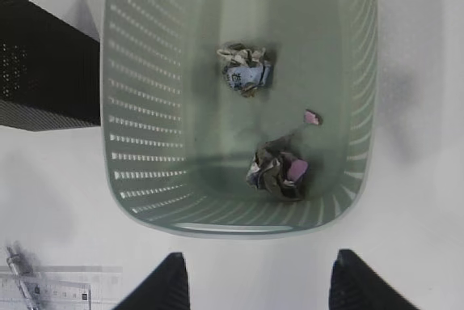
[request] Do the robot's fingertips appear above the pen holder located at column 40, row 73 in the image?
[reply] no
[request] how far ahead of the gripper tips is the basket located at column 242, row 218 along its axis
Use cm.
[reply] 12
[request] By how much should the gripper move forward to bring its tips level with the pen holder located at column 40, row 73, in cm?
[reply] 18
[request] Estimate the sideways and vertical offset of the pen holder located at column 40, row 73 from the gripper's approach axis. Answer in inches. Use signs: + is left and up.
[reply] [+6, +1]
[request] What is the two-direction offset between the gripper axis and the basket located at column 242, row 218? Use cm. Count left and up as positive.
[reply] [+1, -5]
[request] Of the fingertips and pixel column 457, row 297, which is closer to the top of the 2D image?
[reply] the fingertips
